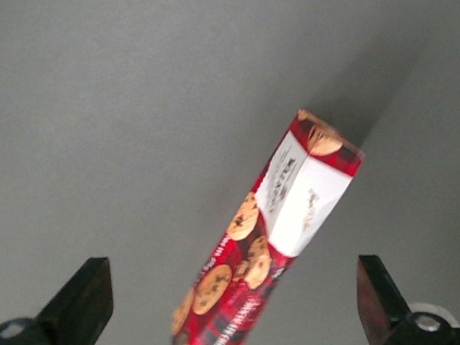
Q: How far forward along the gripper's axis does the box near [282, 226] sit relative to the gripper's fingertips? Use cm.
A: approximately 15.0 centimeters
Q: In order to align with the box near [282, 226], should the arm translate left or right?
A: right
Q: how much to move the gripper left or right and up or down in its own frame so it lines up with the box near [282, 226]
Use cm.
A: right by 2.8 centimeters, then down by 5.2 centimeters
